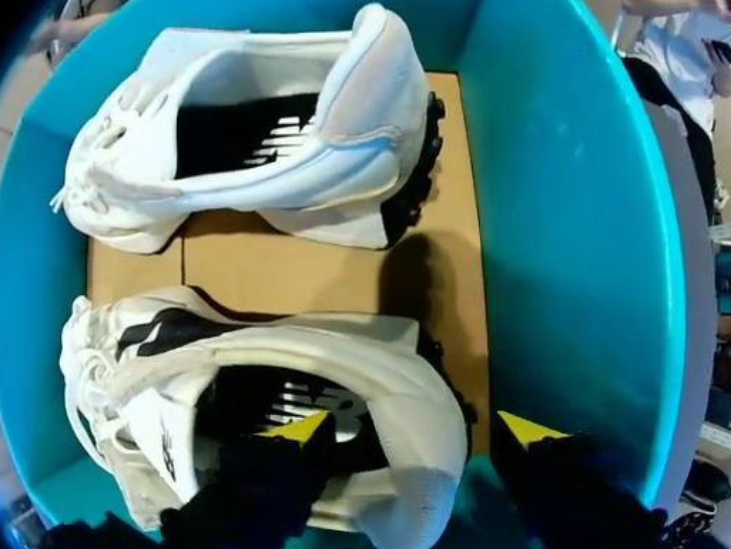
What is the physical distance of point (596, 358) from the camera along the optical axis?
2.84 inches

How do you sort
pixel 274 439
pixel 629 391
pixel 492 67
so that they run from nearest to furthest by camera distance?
1. pixel 629 391
2. pixel 274 439
3. pixel 492 67

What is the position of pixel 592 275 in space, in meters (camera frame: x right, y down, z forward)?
(0.070, -0.001, 0.075)

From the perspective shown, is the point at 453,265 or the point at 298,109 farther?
the point at 453,265

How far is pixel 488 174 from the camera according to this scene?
0.159m

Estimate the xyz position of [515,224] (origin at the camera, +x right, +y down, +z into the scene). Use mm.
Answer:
(71, -26, 131)

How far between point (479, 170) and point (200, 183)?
154 mm

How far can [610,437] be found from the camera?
0.059 m

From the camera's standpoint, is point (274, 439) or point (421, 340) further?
point (421, 340)

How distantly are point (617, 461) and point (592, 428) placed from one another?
17 mm

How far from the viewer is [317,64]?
119mm

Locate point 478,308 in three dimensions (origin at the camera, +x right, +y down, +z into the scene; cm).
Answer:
(7.0, 2.1, 17.6)

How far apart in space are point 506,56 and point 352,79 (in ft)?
0.322

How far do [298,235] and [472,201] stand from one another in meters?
0.111

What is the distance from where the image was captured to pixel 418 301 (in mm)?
179

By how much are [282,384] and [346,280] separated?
0.073 metres

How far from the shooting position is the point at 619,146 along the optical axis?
0.179 feet

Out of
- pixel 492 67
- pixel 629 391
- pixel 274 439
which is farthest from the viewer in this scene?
pixel 492 67

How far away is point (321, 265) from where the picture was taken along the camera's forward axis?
0.604 feet

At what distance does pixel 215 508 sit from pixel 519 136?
173 mm

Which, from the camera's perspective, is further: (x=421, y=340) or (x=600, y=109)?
(x=421, y=340)

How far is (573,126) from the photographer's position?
2.90 inches

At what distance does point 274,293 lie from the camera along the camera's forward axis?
185 mm
